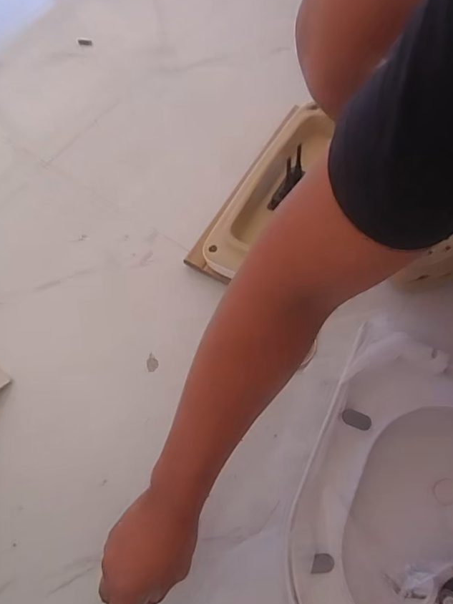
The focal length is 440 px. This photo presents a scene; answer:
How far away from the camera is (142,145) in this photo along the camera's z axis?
2.620 ft

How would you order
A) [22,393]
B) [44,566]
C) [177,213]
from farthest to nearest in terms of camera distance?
1. [177,213]
2. [22,393]
3. [44,566]

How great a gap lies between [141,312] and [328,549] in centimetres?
40.2

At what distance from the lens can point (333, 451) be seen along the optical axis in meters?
0.492

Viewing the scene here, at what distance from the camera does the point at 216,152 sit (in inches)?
31.42

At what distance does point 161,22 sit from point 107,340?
59.6 cm

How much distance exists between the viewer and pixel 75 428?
56.9cm

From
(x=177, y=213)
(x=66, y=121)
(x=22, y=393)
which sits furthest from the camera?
(x=66, y=121)

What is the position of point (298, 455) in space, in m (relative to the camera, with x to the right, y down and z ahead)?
(0.091, 0.197, 0.524)

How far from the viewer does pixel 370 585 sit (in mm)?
417

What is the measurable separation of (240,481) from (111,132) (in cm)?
60.3

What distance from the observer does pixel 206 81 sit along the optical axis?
86.0 cm

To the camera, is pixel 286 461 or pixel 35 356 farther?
pixel 35 356

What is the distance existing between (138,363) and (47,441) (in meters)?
0.149

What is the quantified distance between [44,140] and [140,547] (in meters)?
0.661

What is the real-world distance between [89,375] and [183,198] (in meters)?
0.317

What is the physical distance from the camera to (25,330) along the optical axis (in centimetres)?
64.0

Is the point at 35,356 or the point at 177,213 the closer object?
the point at 35,356

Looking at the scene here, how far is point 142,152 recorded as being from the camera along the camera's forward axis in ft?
2.603

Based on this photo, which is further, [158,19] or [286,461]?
[158,19]

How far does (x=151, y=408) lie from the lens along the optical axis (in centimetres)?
57.1

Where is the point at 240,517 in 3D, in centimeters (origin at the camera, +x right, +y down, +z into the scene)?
(1.7, 26.3, 49.6)

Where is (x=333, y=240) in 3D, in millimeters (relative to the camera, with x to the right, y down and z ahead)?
(67, -36, 273)
